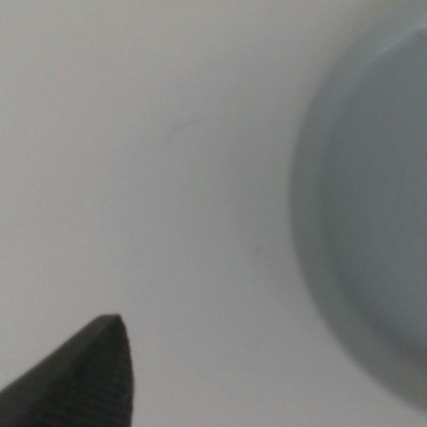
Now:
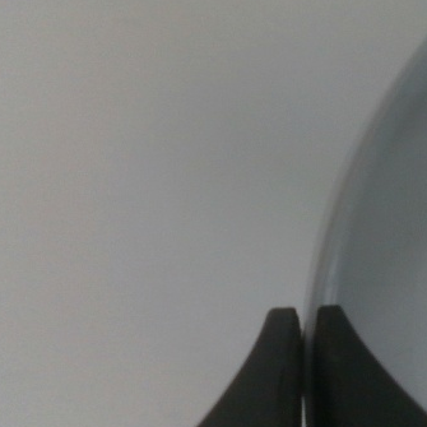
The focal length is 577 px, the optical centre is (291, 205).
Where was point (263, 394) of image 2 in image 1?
on the gripper
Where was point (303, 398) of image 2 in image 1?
on the gripper
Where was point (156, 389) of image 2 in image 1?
out of view
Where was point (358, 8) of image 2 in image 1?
out of view
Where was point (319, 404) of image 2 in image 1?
on the gripper
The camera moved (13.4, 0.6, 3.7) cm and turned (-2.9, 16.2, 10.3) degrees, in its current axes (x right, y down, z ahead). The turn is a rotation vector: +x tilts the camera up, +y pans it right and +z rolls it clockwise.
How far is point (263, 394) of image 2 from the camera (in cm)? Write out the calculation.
Same point in image 1: it moves with the camera, so can't triangulate
Estimated depth ~ 8.4 cm
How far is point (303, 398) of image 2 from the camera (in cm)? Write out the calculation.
Same point in image 1: it moves with the camera, so can't triangulate
Estimated depth ~ 10.9 cm
